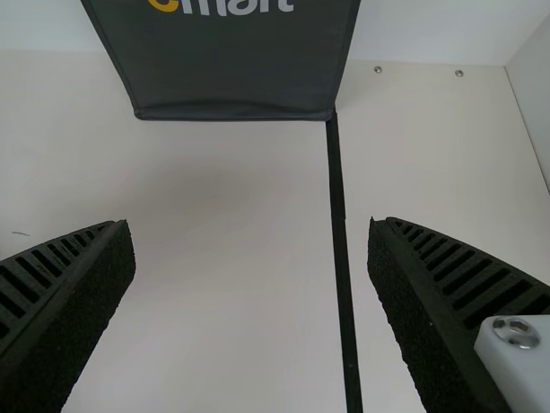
From the viewpoint of this shot, is the spot at [137, 337] under 21 cm away? Answer yes or no.
Answer:
no
Can you tell me which is farther away, the spot at [39, 365] or the spot at [275, 87]?
Answer:
the spot at [275, 87]
Need depth of the spot at [176, 244] from the camera.
Answer:
44.7 cm
What's the 3D distance the spot at [305, 186] to the spot at [137, 337]?
Answer:
28.1 cm
Quick one: the spot at [305, 186] nearer the lens than the spot at [425, 322]? Answer yes or no.
Answer:
no
how far is the spot at [425, 322] from the spot at [500, 117] in real life
Answer:
60.6 cm
So how far away from us is the spot at [500, 117] in this picture?
Answer:
55.7 cm
